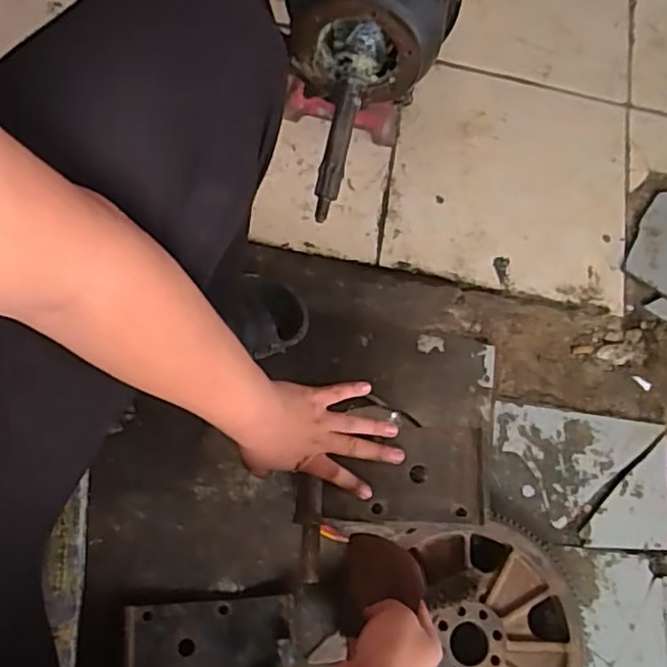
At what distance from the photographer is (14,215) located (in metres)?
0.304

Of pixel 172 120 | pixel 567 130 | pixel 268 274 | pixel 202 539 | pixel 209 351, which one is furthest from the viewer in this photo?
pixel 567 130

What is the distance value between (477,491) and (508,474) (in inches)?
8.89

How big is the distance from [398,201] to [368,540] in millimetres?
543

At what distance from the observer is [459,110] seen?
40.19 inches

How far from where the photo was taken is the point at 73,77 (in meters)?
0.382

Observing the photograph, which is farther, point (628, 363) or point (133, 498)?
point (628, 363)

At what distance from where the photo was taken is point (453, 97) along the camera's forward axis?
102.8 centimetres

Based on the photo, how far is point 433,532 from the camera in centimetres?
77.8

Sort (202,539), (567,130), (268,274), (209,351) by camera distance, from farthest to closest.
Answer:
(567,130)
(268,274)
(202,539)
(209,351)

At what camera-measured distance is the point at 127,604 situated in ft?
2.388

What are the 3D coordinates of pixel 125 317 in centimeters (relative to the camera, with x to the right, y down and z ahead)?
(-12.5, -0.9, 37.6)

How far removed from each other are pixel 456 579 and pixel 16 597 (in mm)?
502

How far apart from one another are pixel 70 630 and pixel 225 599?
0.584 ft

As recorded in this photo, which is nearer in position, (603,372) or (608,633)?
(608,633)

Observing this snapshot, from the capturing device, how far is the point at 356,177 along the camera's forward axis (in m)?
0.975

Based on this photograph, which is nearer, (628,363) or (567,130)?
(628,363)

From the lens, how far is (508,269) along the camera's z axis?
0.951m

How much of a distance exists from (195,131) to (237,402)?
0.694 ft

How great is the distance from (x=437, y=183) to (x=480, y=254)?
132 mm

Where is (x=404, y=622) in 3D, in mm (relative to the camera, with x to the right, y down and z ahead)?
(56, 228, 483)

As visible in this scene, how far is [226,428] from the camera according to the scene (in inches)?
20.99

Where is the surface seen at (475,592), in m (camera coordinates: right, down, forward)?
(0.168, 0.305, 0.727)
